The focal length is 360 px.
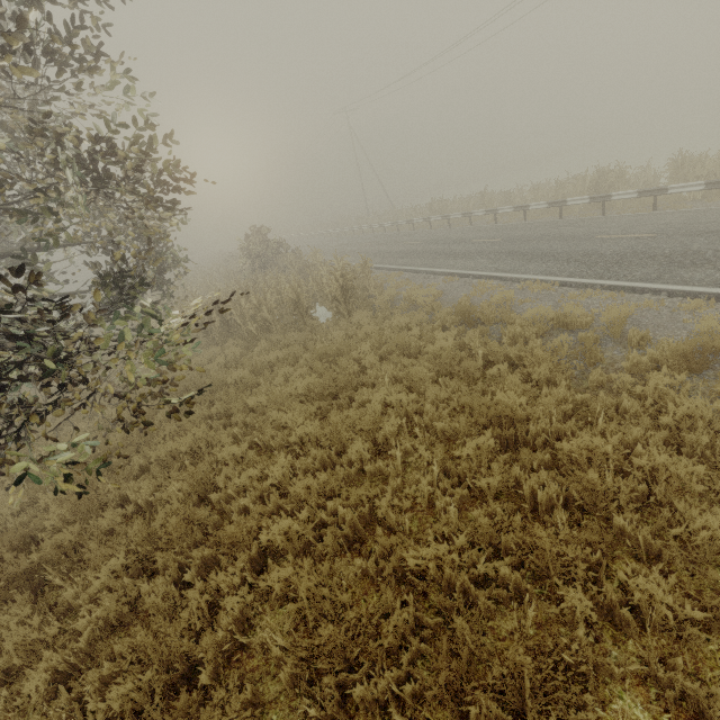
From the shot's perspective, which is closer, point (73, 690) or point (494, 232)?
point (73, 690)

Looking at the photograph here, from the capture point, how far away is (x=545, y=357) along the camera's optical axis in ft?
20.5

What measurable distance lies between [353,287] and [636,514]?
10293 mm

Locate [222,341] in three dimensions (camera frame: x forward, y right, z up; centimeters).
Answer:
(1348, -516, 70)

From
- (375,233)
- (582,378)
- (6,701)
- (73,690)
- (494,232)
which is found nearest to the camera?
(73,690)

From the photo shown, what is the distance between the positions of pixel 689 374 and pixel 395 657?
573 cm

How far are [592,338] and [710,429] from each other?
2.15 metres

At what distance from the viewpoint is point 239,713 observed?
3113 mm

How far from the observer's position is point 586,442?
4270 mm

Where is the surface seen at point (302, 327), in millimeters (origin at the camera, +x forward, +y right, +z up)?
(12508, -2013, 1114)

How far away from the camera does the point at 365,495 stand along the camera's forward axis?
492cm

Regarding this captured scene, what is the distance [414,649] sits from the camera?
3.30 metres

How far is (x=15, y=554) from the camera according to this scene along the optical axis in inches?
204

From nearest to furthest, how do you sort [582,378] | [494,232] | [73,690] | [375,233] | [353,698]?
1. [353,698]
2. [73,690]
3. [582,378]
4. [494,232]
5. [375,233]

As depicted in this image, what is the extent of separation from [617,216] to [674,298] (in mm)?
8947

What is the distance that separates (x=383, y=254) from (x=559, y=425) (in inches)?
677

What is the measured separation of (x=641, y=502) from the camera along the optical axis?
4.08 meters

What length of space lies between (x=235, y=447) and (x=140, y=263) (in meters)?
7.51

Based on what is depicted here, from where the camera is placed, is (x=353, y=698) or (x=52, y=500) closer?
(x=353, y=698)

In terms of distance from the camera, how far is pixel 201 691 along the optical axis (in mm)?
3566

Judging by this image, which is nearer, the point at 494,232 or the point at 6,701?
the point at 6,701

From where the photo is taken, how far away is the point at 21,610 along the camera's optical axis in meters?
4.56
